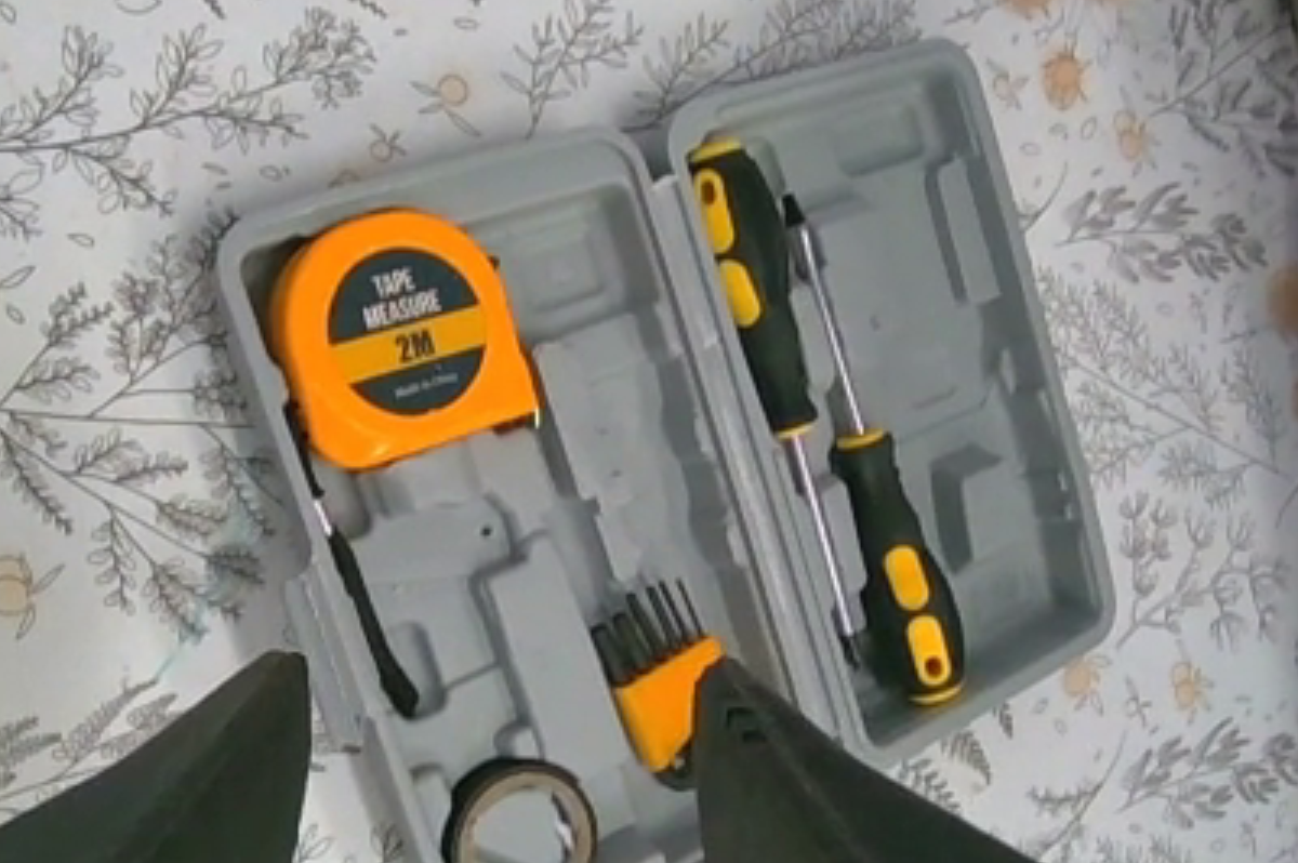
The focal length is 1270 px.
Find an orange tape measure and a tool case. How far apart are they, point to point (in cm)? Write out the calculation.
Orange tape measure: at (394, 335), depth ≈ 30.2 cm
Tool case: at (501, 540), depth ≈ 32.9 cm
Difference in the image plane ≈ 5.5 cm
Depth difference = 32.9 - 30.2 = 2.7 cm
Total distance = √(difference in the image plane² + depth difference²) = √(5.5² + 2.7²) = 6.1 cm
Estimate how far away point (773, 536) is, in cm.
35.7
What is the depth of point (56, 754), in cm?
29.5
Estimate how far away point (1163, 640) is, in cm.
45.9
